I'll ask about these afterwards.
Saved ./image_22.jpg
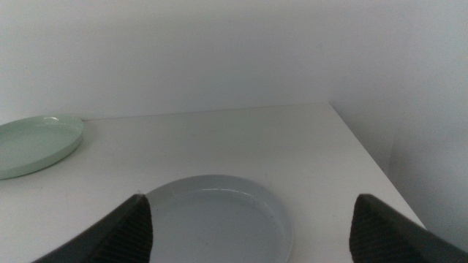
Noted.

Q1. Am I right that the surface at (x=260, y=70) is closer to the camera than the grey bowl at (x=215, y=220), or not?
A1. Nope

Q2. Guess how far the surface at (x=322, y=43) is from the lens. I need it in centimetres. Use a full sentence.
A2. Relative to the camera, the surface at (x=322, y=43) sits at a depth of 61.0 centimeters.

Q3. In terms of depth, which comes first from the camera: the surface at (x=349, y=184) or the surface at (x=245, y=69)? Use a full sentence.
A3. For the surface at (x=349, y=184) versus the surface at (x=245, y=69), closer to the camera is the surface at (x=349, y=184).

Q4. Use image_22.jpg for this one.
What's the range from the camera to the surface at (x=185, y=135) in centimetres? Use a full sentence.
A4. From where the picture was taken, the surface at (x=185, y=135) is about 56.7 centimeters away.

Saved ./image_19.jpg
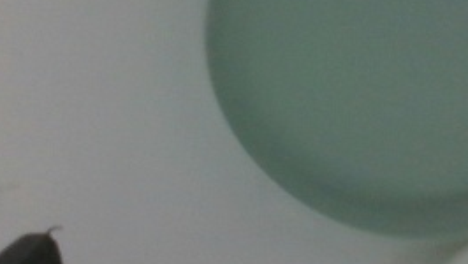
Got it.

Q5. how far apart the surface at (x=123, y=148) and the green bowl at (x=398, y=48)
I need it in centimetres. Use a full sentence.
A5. From the surface at (x=123, y=148) to the green bowl at (x=398, y=48) it is 15.1 centimeters.

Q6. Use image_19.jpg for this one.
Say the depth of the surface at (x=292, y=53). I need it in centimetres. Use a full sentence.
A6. The distance between the lens and the surface at (x=292, y=53) is 41.3 centimeters.

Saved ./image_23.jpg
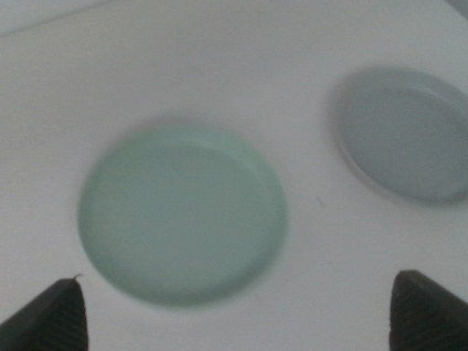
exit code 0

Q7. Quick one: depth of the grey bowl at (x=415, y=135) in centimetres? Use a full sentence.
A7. The grey bowl at (x=415, y=135) has a depth from the camera of 58.0 centimeters.

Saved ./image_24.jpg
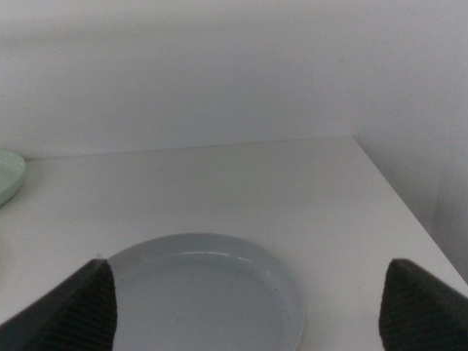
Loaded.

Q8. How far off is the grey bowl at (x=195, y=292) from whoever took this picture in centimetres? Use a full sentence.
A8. The camera depth at the grey bowl at (x=195, y=292) is 37.2 centimeters.

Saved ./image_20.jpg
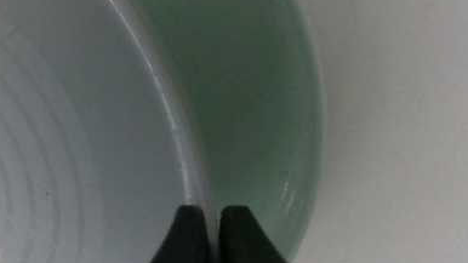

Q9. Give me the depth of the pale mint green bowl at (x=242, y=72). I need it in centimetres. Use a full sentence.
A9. Looking through the camera, the pale mint green bowl at (x=242, y=72) is about 17.8 centimeters away.

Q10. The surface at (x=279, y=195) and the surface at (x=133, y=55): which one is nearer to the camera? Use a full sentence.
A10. Depth-wise, of the surface at (x=279, y=195) and the surface at (x=133, y=55), the nearer is the surface at (x=133, y=55).

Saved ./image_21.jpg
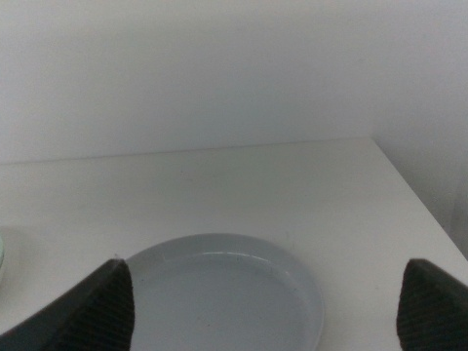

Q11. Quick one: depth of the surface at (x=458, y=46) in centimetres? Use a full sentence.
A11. In this image, the depth of the surface at (x=458, y=46) is roughly 59.8 centimeters.

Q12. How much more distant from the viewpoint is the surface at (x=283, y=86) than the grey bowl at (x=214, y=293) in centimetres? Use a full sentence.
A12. The depth of the surface at (x=283, y=86) exceeds that of the grey bowl at (x=214, y=293) by 24.6 centimeters.

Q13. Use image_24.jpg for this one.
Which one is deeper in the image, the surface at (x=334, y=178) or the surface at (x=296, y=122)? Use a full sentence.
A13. Between the surface at (x=296, y=122) and the surface at (x=334, y=178), the one lying at greater depth is the surface at (x=296, y=122).

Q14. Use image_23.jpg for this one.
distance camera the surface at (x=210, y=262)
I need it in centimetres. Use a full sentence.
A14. The camera sees the surface at (x=210, y=262) at a depth of 45.4 centimeters.

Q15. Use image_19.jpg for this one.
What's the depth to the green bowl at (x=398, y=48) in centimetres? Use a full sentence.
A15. In camera coordinates, the green bowl at (x=398, y=48) has a depth of 41.3 centimeters.

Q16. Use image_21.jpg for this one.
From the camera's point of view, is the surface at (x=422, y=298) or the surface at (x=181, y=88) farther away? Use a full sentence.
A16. Of the surface at (x=181, y=88) and the surface at (x=422, y=298), the more remote from the camera is the surface at (x=181, y=88).

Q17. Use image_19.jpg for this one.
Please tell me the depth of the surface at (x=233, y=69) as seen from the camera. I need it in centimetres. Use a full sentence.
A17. The surface at (x=233, y=69) is at a depth of 39.6 centimeters.

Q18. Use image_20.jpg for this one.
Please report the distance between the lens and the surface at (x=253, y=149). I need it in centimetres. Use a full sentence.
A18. The surface at (x=253, y=149) is at a depth of 18.6 centimeters.

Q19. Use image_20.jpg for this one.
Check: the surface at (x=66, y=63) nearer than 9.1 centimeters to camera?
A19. Nope

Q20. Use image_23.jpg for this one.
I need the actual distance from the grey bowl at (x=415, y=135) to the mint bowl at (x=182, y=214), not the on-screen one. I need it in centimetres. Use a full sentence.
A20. A straight line from the grey bowl at (x=415, y=135) to the mint bowl at (x=182, y=214) would be 28.8 centimeters long.

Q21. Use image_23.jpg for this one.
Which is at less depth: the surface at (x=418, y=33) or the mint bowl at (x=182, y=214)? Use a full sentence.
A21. Between the surface at (x=418, y=33) and the mint bowl at (x=182, y=214), the one that comes first in depth is the mint bowl at (x=182, y=214).

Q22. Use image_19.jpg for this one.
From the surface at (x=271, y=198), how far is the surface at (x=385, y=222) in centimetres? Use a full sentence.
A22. A straight line from the surface at (x=271, y=198) to the surface at (x=385, y=222) would be 5.4 centimeters long.

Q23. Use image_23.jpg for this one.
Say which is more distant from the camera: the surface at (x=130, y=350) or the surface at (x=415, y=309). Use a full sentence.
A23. Of the surface at (x=130, y=350) and the surface at (x=415, y=309), the more distant from the viewpoint is the surface at (x=130, y=350).

